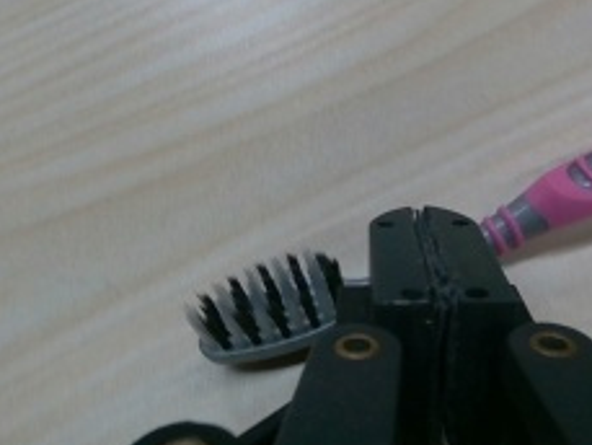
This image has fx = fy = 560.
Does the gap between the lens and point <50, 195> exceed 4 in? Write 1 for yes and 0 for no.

1

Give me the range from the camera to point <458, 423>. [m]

Depth: 0.075 m.

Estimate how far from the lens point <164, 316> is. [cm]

Around 12.2 cm.

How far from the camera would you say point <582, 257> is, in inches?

It's about 4.1 in away.

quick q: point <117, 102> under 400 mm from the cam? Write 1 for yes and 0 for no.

1

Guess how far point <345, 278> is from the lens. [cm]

The depth is 9.7 cm.

